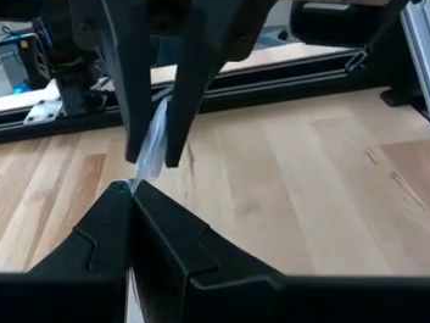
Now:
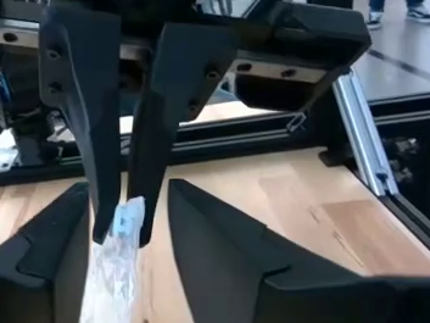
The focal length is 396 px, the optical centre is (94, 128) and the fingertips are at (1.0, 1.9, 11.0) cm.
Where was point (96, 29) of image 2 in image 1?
out of view
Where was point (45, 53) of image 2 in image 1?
out of view
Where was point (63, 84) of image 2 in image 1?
[95, 18]
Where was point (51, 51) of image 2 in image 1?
out of view
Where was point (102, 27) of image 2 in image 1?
out of view
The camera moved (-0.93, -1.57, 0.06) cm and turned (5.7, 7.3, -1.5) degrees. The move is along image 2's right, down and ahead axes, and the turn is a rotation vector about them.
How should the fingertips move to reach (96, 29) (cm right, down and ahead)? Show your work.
Same point in image 1: out of view, so can't triangulate
Estimated depth ≈ 14.2 cm
Right of the camera = (x − centre x) × depth / focal length = (96 − 94) × 14.2 / 396 = 0.1 cm
Down from the camera = (y − centre y) × depth / focal length = (29 − 128) × 14.2 / 396 = -3.5 cm
From the fingertips = (right, down, depth) − fingertips = (0.1, -3.5, 14.2) − (1.0, 1.9, 11.0) = (-0.9, -5.4, 3.2) cm
Would the fingertips close on that exact spot? no
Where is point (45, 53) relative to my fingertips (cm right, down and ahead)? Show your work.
Same point in image 1: out of view, so can't triangulate
Estimated depth ≈ 14.7 cm
Right of the camera = (x − centre x) × depth / focal length = (45 − 94) × 14.7 / 396 = -1.8 cm
Down from the camera = (y − centre y) × depth / focal length = (53 − 128) × 14.7 / 396 = -2.8 cm
From the fingertips = (right, down, depth) − fingertips = (-1.8, -2.8, 14.7) − (1.0, 1.9, 11.0) = (-2.8, -4.7, 3.7) cm
Would the fingertips close on that exact spot? no
